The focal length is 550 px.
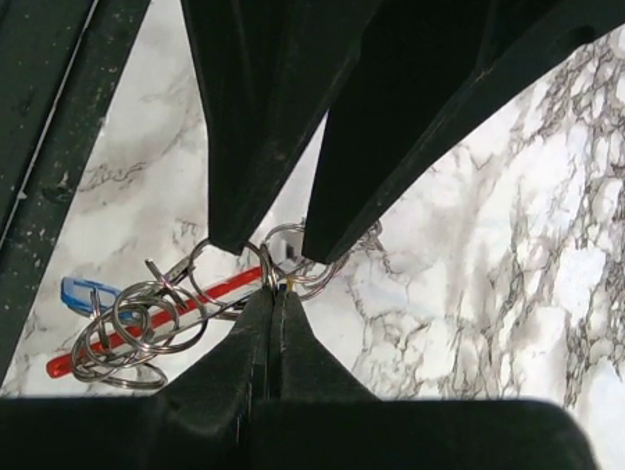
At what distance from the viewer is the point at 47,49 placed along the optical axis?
0.319 m

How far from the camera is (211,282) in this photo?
34.0cm

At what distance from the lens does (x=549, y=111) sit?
41.8 cm

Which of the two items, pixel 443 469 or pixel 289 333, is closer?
pixel 443 469

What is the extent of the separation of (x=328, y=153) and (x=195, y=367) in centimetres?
7.1

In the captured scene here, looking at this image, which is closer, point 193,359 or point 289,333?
point 289,333

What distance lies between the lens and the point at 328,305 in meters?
0.363

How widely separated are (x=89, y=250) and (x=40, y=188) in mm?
46

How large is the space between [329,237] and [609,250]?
36.9cm

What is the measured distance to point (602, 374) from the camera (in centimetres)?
42.5

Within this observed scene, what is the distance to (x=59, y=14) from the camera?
12.66 inches

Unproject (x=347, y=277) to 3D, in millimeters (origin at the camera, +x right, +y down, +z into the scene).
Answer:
(24, 28, 367)

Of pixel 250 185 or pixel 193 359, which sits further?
pixel 193 359

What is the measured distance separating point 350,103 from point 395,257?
0.823 ft

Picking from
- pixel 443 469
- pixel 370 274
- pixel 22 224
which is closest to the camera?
pixel 443 469

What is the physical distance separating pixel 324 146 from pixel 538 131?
0.323m

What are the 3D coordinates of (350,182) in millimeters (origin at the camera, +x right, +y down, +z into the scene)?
(9, -13, 135)

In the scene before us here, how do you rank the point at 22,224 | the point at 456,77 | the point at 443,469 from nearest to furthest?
the point at 443,469
the point at 456,77
the point at 22,224

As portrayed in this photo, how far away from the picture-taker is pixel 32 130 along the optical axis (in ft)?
1.038

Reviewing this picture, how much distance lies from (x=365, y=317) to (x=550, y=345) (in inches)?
5.94

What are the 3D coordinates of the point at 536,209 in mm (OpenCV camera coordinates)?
(168, -19, 412)

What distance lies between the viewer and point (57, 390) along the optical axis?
31.4cm

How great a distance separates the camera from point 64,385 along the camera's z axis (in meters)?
0.315
